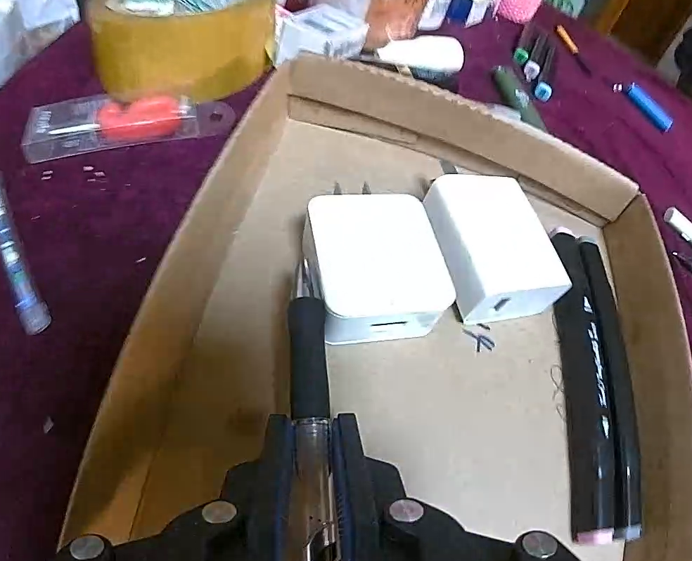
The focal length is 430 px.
Q: distance between the point at [209, 136] and the point at [273, 170]? In m, please. Leave out the unit.
Answer: 0.040
I want to know how far the cardboard tray @ [660, 347] is from the camera. In m, please. Leave out the unit.
Answer: 0.165
